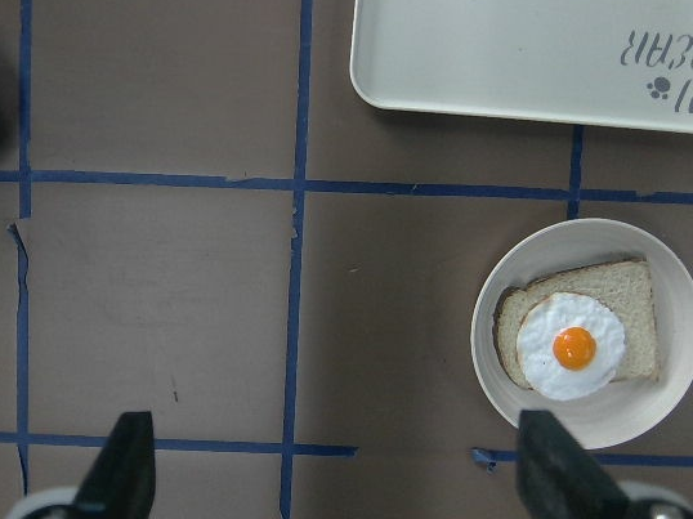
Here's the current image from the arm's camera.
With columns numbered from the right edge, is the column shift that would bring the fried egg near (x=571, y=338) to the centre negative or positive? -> Positive
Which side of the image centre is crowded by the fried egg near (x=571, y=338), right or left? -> Right
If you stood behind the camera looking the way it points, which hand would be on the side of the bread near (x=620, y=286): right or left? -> Right
